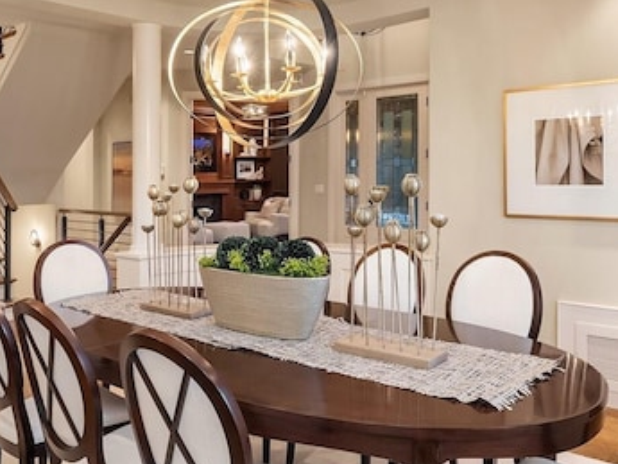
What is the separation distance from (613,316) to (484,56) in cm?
178

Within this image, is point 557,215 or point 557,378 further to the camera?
point 557,215

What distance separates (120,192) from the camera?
942 centimetres

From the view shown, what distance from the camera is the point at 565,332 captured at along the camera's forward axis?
3953 millimetres

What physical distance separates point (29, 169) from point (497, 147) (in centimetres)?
597

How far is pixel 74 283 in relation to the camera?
3.34 meters

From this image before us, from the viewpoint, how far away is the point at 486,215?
434 cm

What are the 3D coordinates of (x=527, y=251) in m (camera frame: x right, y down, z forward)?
(1.35, 0.12, 4.13)

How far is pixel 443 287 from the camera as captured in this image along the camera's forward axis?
15.0 feet

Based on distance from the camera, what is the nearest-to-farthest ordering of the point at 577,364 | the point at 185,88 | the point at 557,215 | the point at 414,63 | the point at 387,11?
the point at 577,364
the point at 557,215
the point at 387,11
the point at 414,63
the point at 185,88

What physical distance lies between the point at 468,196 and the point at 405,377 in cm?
270

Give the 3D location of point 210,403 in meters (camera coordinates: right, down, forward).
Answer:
(-0.21, 0.37, 1.45)

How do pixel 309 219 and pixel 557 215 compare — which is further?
pixel 309 219

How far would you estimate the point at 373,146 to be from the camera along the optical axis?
6.20 meters

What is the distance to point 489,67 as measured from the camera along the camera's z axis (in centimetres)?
425

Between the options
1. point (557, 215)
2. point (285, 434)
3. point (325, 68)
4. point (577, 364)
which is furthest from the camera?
point (557, 215)

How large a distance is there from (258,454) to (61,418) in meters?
1.42

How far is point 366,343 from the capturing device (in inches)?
86.1

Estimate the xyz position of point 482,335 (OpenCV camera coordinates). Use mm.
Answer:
(633, 377, 2446)

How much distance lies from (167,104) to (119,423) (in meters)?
5.84

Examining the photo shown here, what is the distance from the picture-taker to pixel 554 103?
3.93m

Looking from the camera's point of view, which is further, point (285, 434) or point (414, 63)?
point (414, 63)

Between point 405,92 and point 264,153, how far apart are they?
7.29 metres
